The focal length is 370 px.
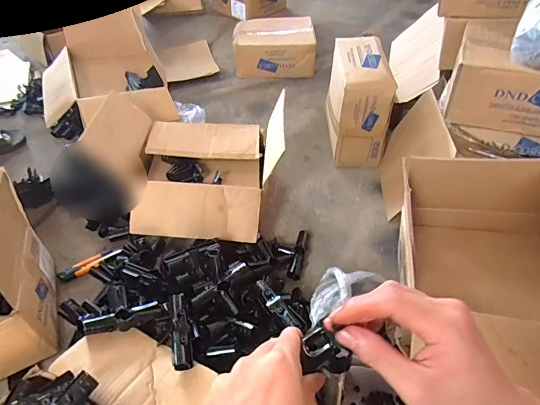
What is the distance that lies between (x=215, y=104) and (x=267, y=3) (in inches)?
35.29

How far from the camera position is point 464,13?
101.6 centimetres

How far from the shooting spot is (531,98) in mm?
770

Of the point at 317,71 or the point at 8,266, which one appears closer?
the point at 8,266

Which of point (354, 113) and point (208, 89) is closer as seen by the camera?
point (354, 113)

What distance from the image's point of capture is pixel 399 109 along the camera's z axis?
1273mm

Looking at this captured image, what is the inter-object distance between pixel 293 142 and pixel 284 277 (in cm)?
55.2

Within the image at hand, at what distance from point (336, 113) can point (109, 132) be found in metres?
0.625

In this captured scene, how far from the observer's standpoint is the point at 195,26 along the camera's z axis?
1954mm

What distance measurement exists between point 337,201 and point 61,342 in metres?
0.758

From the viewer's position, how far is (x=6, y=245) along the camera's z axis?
666 millimetres

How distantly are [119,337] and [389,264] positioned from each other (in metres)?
0.632

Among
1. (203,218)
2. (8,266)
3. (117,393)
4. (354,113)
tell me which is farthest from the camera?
(354,113)

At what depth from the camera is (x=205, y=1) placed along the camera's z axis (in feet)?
6.650

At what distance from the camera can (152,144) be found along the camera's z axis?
1.024 meters

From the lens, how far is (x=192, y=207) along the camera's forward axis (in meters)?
0.889

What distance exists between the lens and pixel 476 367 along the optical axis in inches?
9.40

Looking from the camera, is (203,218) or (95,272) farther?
(203,218)

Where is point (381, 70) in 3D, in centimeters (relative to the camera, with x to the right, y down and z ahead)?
(31.0, -36.7, 102.0)

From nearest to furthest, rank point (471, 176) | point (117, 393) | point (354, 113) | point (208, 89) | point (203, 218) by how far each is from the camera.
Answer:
point (117, 393) → point (471, 176) → point (203, 218) → point (354, 113) → point (208, 89)

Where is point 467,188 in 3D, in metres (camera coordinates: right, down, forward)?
(0.411, -0.028, 0.767)

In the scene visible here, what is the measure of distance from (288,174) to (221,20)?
1298 mm

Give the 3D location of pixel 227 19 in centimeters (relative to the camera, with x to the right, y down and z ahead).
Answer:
(-23.5, -100.9, 202.5)
